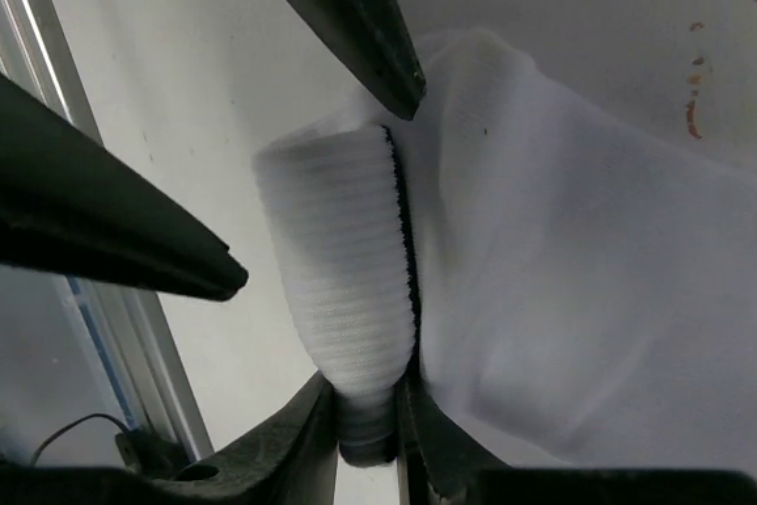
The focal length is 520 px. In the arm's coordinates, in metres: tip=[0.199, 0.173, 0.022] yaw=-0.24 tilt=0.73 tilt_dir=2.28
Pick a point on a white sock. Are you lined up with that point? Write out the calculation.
White sock: at (546, 303)
Going straight down, the gripper lands at: (395, 355)
Gap right in the image ~ 0.044 m
Gap up in the image ~ 0.030 m
Image right, in the arm's axes = (cos(yaw), sin(yaw)) = (cos(-0.24), sin(-0.24)) = (0.971, -0.238)
Image up, in the arm's axes = (-sin(yaw), cos(yaw)) = (0.238, 0.971)
Move = gap right * image right + gap up * image up = 0.044 * (0.971, -0.238) + 0.030 * (0.238, 0.971) = (0.050, 0.019) m
New position = tip + move = (0.199, 0.173) + (0.050, 0.019) = (0.249, 0.192) m
Distance to move = sqrt(0.050**2 + 0.019**2) = 0.053 m
Lined up (within 0.02 m)? 0.053 >= 0.02, so no
